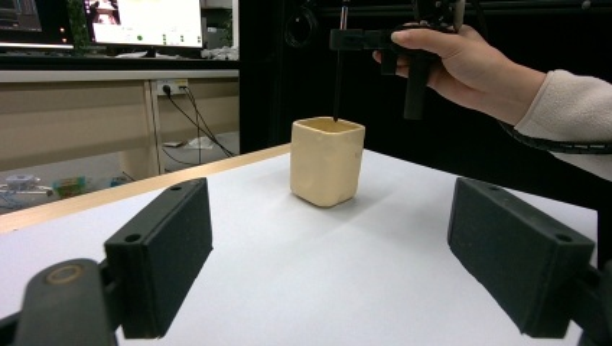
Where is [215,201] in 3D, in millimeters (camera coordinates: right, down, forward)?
(-124, 41, 438)

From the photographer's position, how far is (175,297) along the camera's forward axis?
0.249ft

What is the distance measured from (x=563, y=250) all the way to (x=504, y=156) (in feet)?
3.60

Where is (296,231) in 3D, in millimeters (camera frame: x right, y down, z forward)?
(-9, 72, 381)

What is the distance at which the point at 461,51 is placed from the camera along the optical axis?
0.32 m

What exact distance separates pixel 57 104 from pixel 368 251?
4.915ft

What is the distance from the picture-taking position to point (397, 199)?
48.3 cm

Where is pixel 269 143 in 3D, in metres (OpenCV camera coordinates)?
(-0.184, -0.150, 1.636)

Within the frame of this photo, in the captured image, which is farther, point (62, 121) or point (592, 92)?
point (62, 121)

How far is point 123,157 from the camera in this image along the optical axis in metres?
2.00

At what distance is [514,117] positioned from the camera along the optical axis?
342mm

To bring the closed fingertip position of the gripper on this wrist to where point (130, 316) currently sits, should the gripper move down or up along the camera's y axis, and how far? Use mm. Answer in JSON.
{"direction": "down", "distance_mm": 25}

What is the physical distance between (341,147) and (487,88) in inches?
6.86

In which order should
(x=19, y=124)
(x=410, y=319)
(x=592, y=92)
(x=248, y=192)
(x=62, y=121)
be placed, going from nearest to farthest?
(x=410, y=319) < (x=592, y=92) < (x=248, y=192) < (x=19, y=124) < (x=62, y=121)

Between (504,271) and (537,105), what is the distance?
32.2cm

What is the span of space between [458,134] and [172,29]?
64.22 inches

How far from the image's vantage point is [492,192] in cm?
8.9

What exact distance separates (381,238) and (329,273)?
0.10 m

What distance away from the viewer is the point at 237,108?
1.89 metres

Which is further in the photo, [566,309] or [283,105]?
[283,105]

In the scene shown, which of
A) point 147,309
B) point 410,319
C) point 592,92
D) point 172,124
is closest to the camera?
point 147,309

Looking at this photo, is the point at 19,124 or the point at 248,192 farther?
the point at 19,124

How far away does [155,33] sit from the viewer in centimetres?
174.9

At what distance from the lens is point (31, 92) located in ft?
3.99

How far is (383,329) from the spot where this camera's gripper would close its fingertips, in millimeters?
193

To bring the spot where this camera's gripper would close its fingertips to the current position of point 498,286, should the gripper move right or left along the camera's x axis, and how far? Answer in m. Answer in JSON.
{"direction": "right", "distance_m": 0.041}

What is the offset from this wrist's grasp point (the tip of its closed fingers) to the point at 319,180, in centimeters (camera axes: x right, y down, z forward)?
(1.0, 0.5, 30.8)
